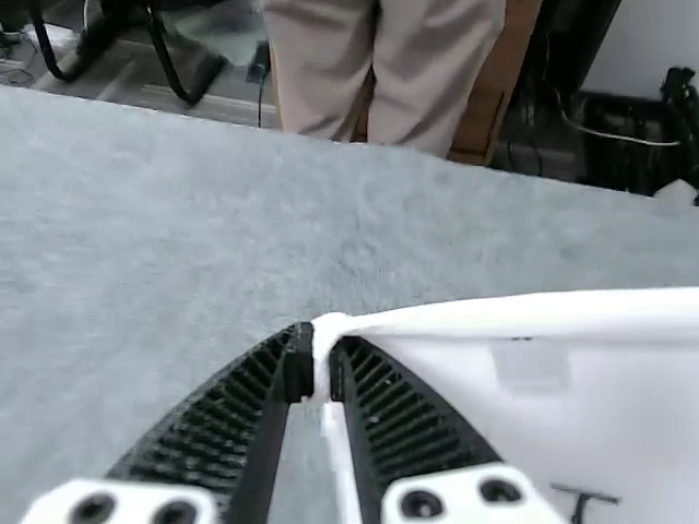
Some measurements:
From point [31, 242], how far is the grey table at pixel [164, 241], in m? 0.116 meters
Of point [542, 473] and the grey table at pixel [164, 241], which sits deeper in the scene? the grey table at pixel [164, 241]
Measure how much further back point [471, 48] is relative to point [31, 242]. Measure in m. 0.225 meters
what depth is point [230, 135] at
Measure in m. 0.543 meters
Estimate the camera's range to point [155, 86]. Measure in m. 1.523 meters
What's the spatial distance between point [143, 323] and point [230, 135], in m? 0.246 meters
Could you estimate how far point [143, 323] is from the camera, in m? 0.382 meters
